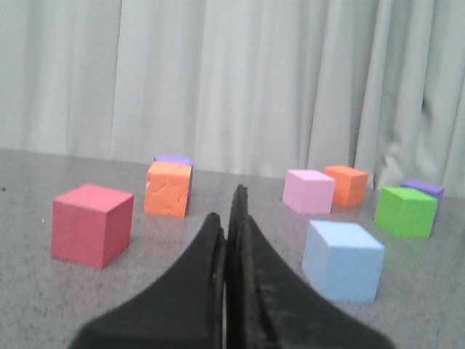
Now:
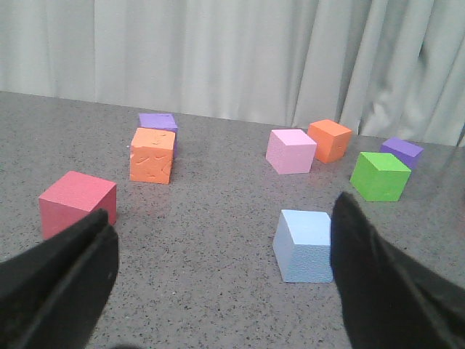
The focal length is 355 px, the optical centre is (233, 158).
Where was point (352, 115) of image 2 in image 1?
[364, 168]
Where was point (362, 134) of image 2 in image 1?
[378, 188]
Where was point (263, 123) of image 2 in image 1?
[275, 177]
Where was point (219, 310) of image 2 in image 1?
hidden
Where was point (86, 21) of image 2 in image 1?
[107, 82]
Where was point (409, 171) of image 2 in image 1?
[436, 202]
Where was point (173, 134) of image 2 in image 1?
[189, 167]
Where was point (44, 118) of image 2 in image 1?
[59, 168]
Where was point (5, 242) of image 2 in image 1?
[9, 257]
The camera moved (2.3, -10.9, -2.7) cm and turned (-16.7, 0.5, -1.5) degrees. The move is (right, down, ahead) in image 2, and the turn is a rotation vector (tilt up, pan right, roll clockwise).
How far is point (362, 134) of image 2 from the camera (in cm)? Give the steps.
Same point in image 1: (378, 188)
Lens distortion: small
With the camera's turn undone = (378, 188) rotated by (16.7, -0.5, 1.5) degrees = (377, 87)
Parallax in y = 87 - 134 = -47 px
Pixels from centre = 87 - 158 = -71 px
Depth = (focal length · move down - pixels from centre · move ahead) / parallax = (355 · (-10.9) - (-71) · (-2.7)) / (-47) = (-3869.5 - 191.7) / (-47) = -4061.2 / (-47) = 86.4 cm
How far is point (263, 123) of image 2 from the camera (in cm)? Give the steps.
Same point in image 1: (275, 177)
Lens distortion: small
With the camera's turn undone = (275, 177) rotated by (16.7, -0.5, 1.5) degrees = (274, 73)
Parallax in y = 73 - 123 = -50 px
Pixels from centre = 73 - 158 = -85 px
Depth = (focal length · move down - pixels from centre · move ahead) / parallax = (355 · (-10.9) - (-85) · (-2.7)) / (-50) = (-3869.5 - 229.5) / (-50) = -4099 / (-50) = 82.0 cm
